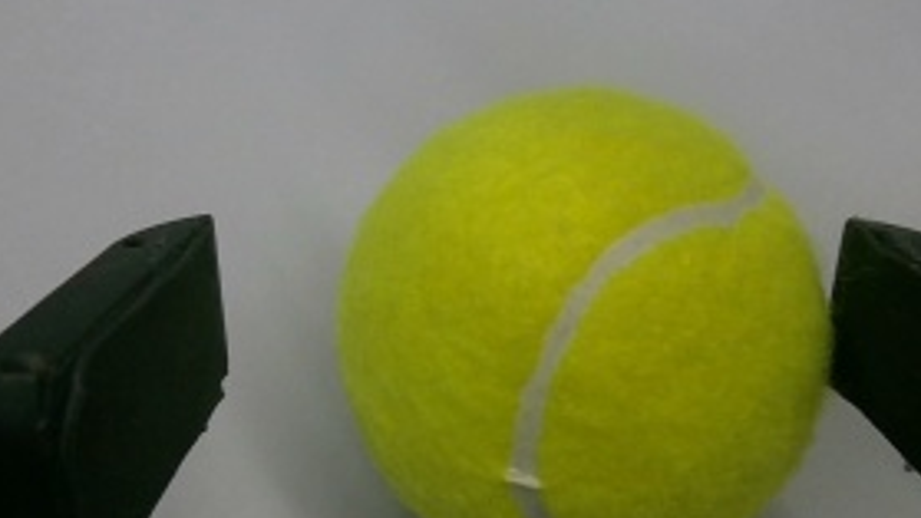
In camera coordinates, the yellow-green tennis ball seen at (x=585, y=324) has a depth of 0.073 m.
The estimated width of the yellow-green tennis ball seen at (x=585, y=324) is 0.058 m.
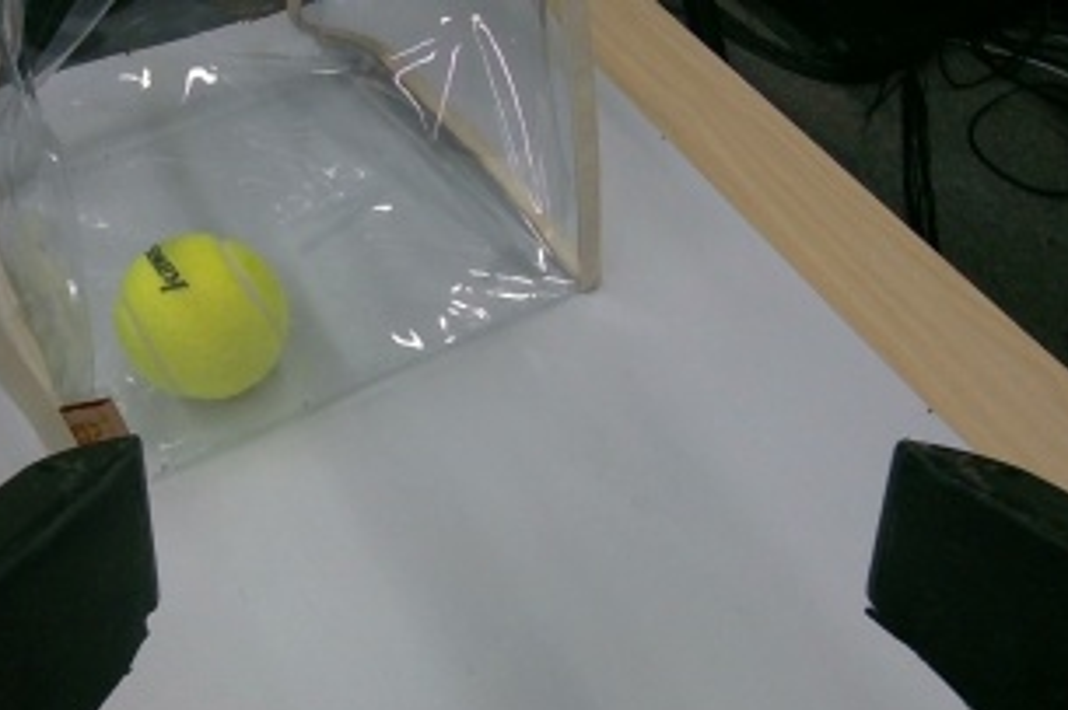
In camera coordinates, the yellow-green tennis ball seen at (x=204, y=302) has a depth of 0.281 m.
